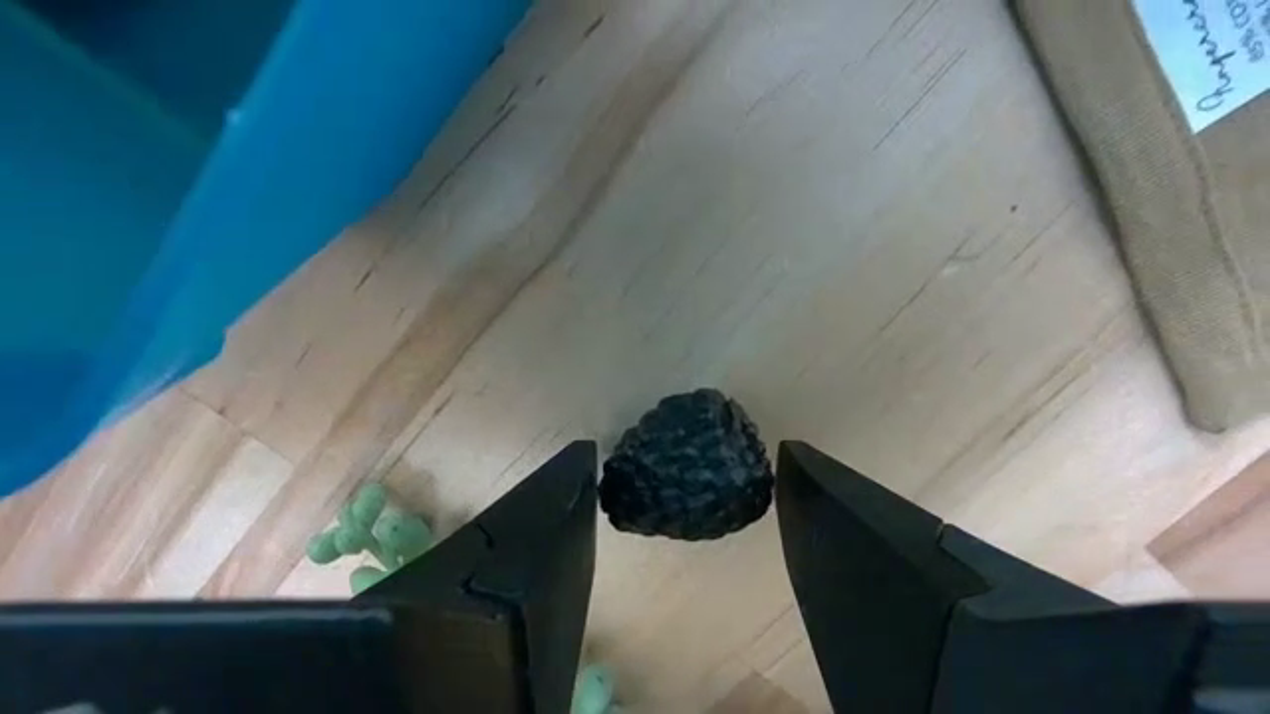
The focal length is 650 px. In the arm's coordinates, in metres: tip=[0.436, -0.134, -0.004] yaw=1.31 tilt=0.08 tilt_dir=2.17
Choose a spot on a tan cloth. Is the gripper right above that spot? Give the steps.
Tan cloth: at (1183, 179)
Going straight down, the gripper lands at: (698, 475)
Offset right in the image ≈ 0.075 m
Offset up in the image ≈ 0.049 m
Image right, in the arm's axes = (cos(yaw), sin(yaw)) = (cos(1.31), sin(1.31)) = (0.258, 0.966)
Image up, in the arm's axes = (-sin(yaw), cos(yaw)) = (-0.966, 0.258)
Move = offset right × image right + offset up × image up = 0.075 × (0.258, 0.966) + 0.049 × (-0.966, 0.258) = (-0.028, 0.085) m
New position = tip + move = (0.436, -0.134) + (-0.028, 0.085) = (0.408, -0.049) m
Distance to move = √((-0.028)² + 0.085²) = 0.089 m
Lined up (within 0.02 m)? 0.089 ≥ 0.02, so no
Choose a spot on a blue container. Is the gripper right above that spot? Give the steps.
Blue container: at (129, 191)
Going straight down, the gripper lands at: (698, 475)
Offset right in the image ≈ -0.072 m
Offset up in the image ≈ 0.048 m
Image right, in the arm's axes = (cos(yaw), sin(yaw)) = (cos(1.31), sin(1.31)) = (0.258, 0.966)
Image up, in the arm's axes = (-sin(yaw), cos(yaw)) = (-0.966, 0.258)
Move = offset right × image right + offset up × image up = -0.072 × (0.258, 0.966) + 0.048 × (-0.966, 0.258) = (-0.065, -0.057) m
New position = tip + move = (0.436, -0.134) + (-0.065, -0.057) = (0.371, -0.191) m
Distance to move = √((-0.065)² + (-0.057)²) = 0.086 m
Lined up (within 0.02 m)? 0.086 ≥ 0.02, so no
